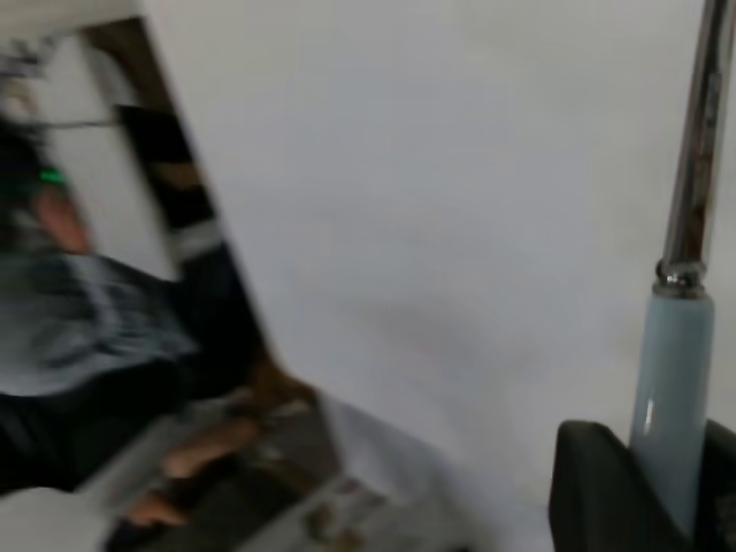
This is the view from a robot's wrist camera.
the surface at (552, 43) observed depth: 37 centimetres
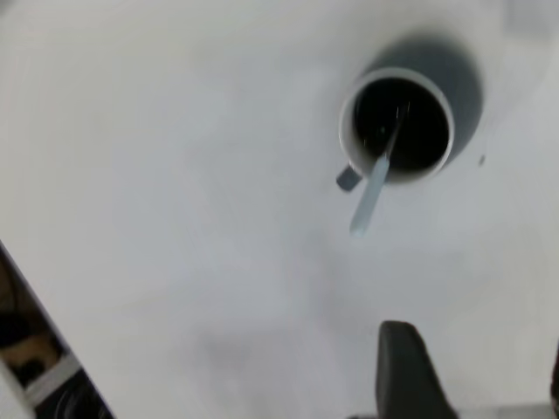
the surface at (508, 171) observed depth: 43 centimetres
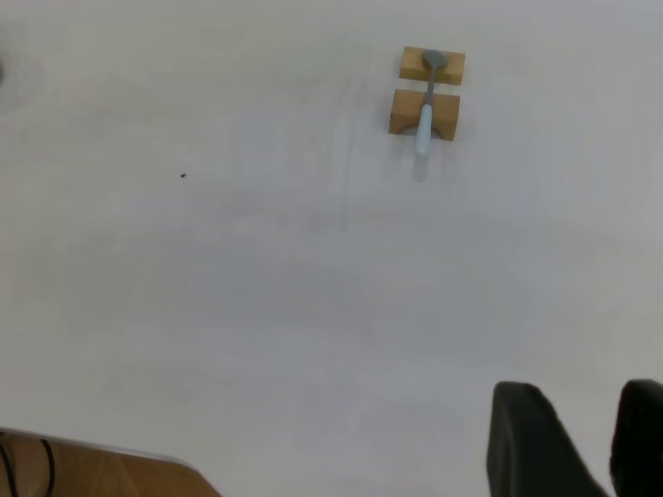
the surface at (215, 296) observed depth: 50 centimetres
